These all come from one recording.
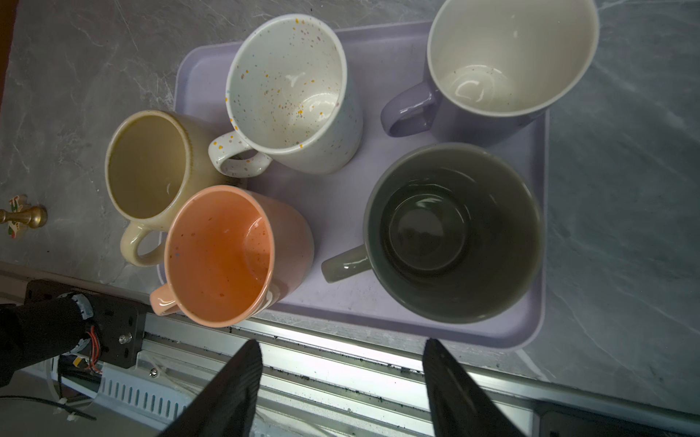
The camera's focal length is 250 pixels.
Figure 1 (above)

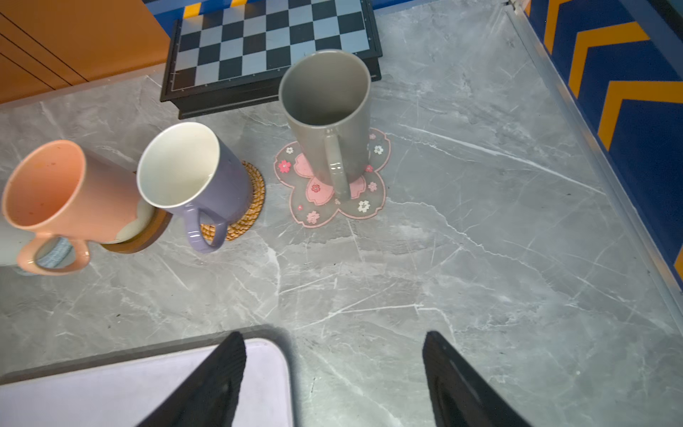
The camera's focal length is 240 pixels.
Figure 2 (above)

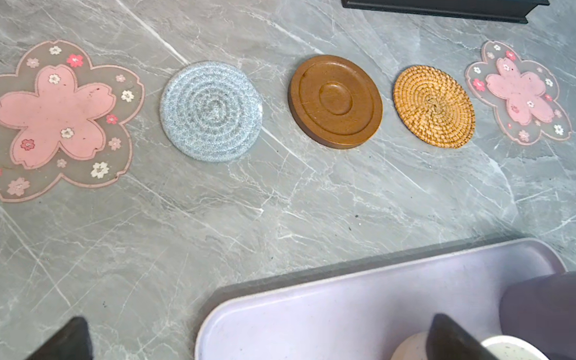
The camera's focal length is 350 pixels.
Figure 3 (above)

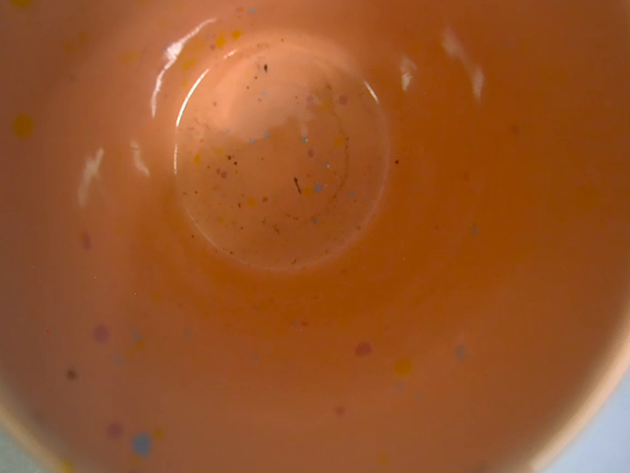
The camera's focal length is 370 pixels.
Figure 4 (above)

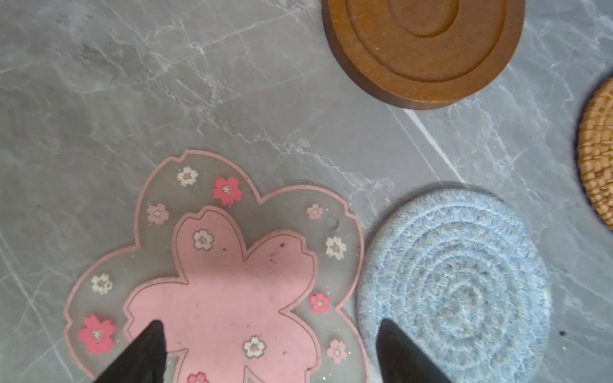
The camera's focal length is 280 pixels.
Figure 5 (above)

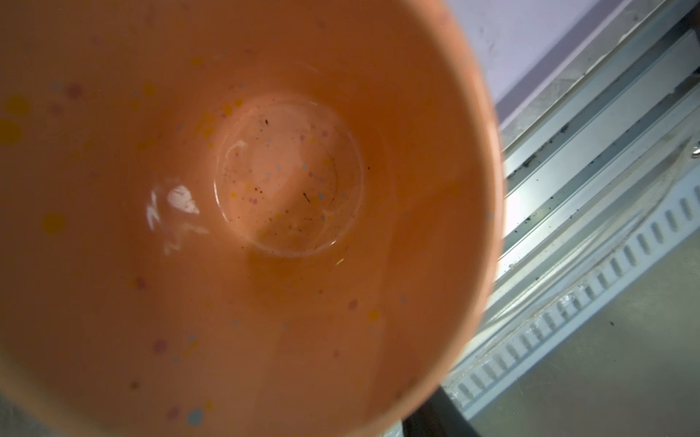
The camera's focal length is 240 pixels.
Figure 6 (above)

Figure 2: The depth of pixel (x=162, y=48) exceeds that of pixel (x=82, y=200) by 7.7 in.
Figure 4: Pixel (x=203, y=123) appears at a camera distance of 4.5 in.
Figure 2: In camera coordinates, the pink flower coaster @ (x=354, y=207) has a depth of 11.4 in.
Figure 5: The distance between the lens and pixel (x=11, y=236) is 4.8 in.
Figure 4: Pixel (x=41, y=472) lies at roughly 9.2 in from the camera.
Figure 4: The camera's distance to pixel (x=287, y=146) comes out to 4.7 in.
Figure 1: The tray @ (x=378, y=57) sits 9.8 in from the camera.
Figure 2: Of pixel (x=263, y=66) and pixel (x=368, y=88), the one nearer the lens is pixel (x=368, y=88).
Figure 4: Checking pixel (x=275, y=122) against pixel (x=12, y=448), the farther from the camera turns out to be pixel (x=12, y=448).
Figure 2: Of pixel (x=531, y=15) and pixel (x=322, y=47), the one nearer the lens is pixel (x=322, y=47).
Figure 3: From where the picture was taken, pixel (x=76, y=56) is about 12.6 in away.
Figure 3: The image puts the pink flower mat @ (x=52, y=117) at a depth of 11.7 in.
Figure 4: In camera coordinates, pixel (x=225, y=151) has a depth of 4.6 in.
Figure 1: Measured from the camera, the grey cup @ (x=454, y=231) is 8.4 in away.
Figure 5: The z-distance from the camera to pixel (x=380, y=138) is 6.2 in.
